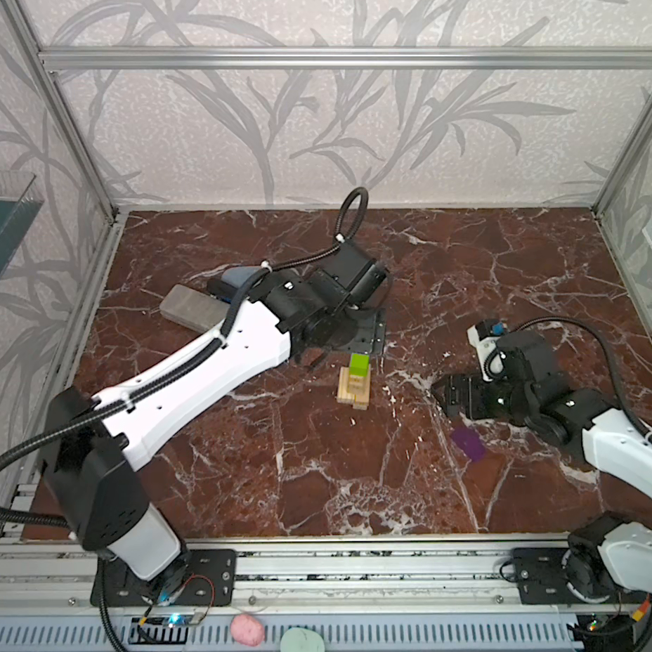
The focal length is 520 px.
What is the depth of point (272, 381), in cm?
96.4
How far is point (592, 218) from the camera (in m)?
1.238
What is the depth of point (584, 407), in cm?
61.2
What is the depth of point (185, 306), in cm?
102.4
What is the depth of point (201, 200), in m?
1.269
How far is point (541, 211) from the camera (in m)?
1.248
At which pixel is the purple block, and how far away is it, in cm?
(466, 438), 88.6 cm
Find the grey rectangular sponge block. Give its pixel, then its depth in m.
(193, 308), 1.023 m
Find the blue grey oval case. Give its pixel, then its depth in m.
(237, 276), 1.075 m
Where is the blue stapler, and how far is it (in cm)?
(222, 289), 104.6 cm
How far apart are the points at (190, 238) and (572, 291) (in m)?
0.848
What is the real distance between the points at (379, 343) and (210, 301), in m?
0.452
